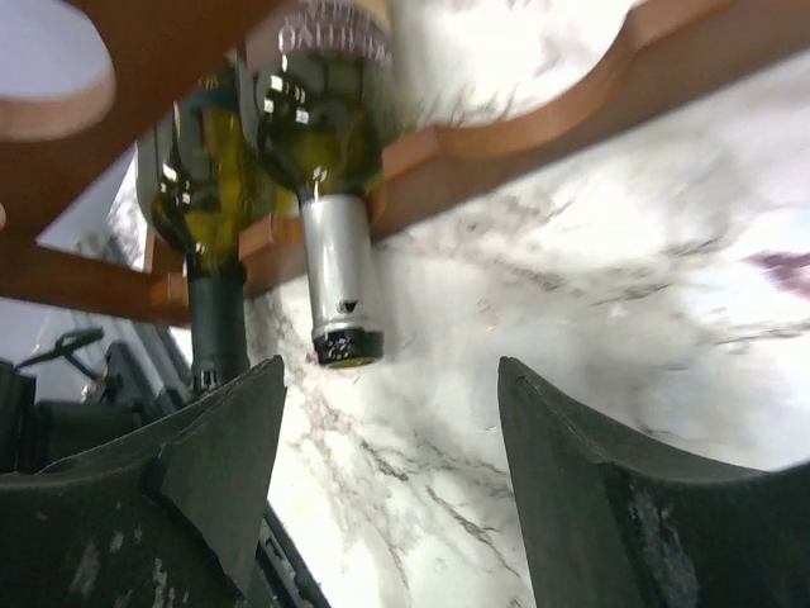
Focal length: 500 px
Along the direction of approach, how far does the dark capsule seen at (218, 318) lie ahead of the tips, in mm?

79 mm or so.

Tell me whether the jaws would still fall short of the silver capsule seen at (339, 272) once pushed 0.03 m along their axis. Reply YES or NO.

YES.

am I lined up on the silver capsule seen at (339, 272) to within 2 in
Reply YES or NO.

YES.

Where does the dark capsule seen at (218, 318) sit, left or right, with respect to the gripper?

Easy: left.

